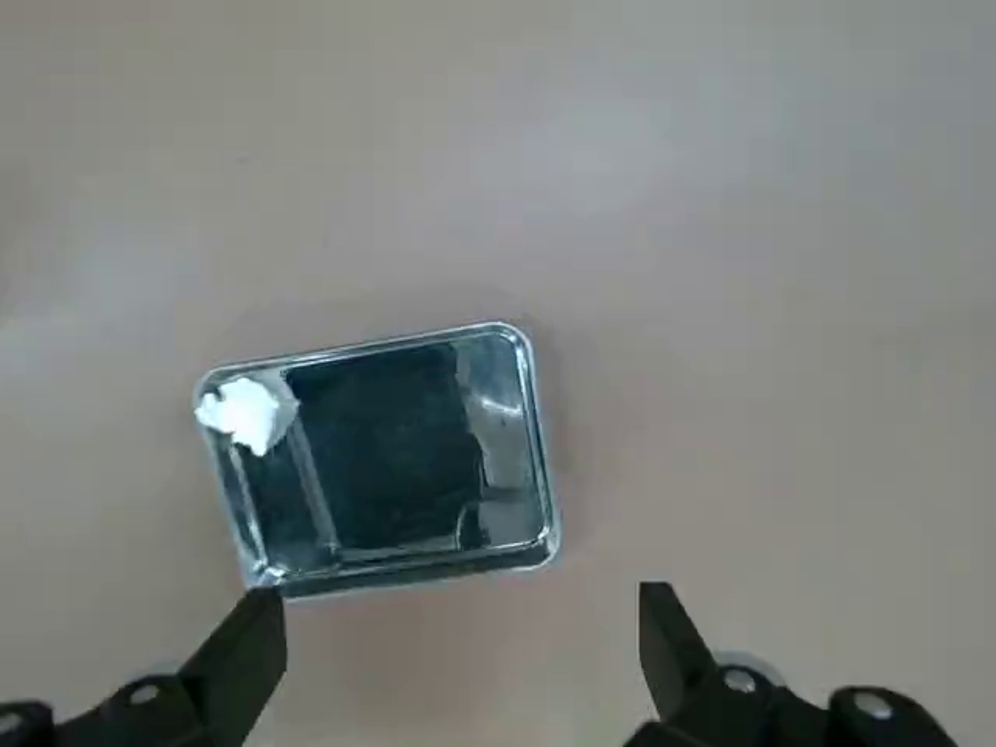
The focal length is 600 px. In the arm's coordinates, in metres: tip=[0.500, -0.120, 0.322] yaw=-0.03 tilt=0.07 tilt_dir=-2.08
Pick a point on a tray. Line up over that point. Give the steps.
Tray: at (380, 459)
Where the gripper would land: (504, 373)
Offset right in the picture ≈ -0.100 m
Offset up in the picture ≈ -0.070 m
Picture right, in the arm's axes = (cos(yaw), sin(yaw)) = (cos(-0.03), sin(-0.03)) = (1.000, -0.030)
Picture up, in the arm's axes = (-sin(yaw), cos(yaw)) = (0.030, 1.000)
Move = offset right · picture right + offset up · picture up = -0.100 · (1.000, -0.030) + (-0.070) · (0.030, 1.000) = (-0.102, -0.067) m
Goal = tip + move = (0.500, -0.120) + (-0.102, -0.067) = (0.398, -0.187) m
Distance to move = √((-0.102)² + (-0.067)²) = 0.122 m
Already lined up (within 0.02 m)? 0.122 ≥ 0.02, so no
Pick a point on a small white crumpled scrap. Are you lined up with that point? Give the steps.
Small white crumpled scrap: at (246, 413)
Where the gripper would land: (504, 373)
Offset right in the picture ≈ -0.204 m
Offset up in the picture ≈ -0.030 m
Picture right, in the arm's axes = (cos(yaw), sin(yaw)) = (cos(-0.03), sin(-0.03)) = (1.000, -0.030)
Picture up, in the arm's axes = (-sin(yaw), cos(yaw)) = (0.030, 1.000)
Move = offset right · picture right + offset up · picture up = -0.204 · (1.000, -0.030) + (-0.030) · (0.030, 1.000) = (-0.205, -0.024) m
Goal = tip + move = (0.500, -0.120) + (-0.205, -0.024) = (0.295, -0.144) m
Distance to move = √((-0.205)² + (-0.024)²) = 0.206 m
Lined up (within 0.02 m)? 0.206 ≥ 0.02, so no
